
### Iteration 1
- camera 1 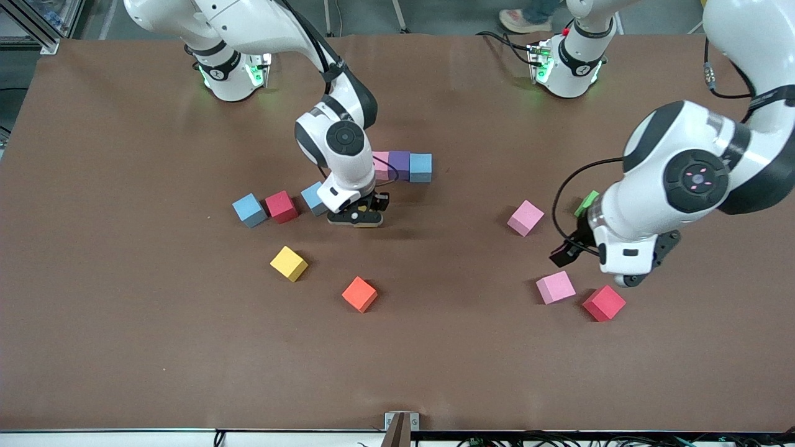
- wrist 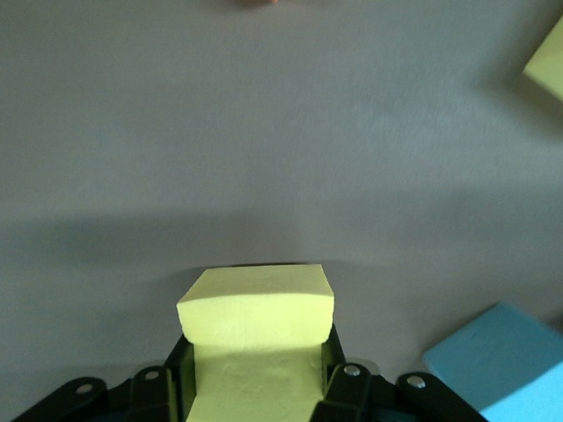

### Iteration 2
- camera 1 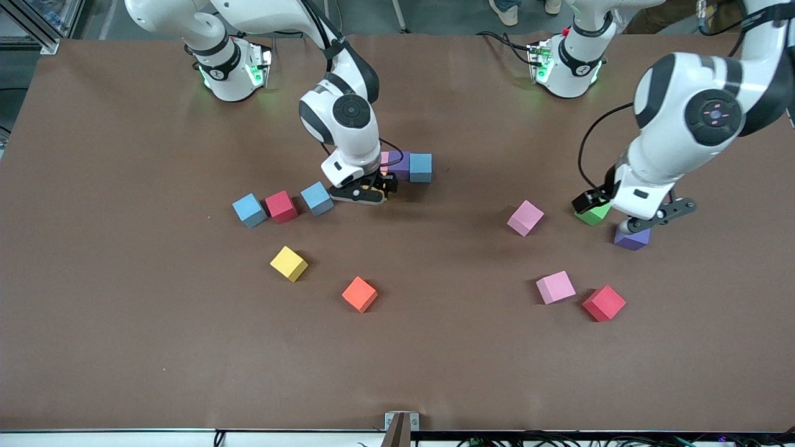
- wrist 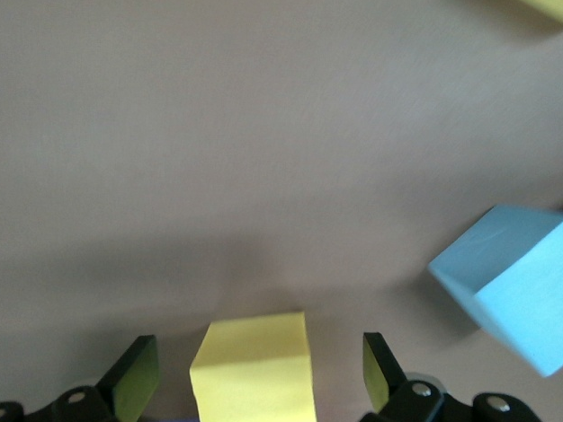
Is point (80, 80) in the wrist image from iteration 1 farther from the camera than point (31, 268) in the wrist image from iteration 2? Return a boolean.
False
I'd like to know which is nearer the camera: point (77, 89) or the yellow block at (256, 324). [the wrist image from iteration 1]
The yellow block at (256, 324).
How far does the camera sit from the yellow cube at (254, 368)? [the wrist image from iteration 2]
6.8 in.
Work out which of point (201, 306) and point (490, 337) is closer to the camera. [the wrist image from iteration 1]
Point (201, 306).
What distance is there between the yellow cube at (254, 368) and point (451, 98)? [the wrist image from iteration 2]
7.8 in.
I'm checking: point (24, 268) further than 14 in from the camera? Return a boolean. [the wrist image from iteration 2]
False
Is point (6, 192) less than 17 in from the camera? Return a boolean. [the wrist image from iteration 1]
True
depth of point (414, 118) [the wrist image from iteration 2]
8.7 in.
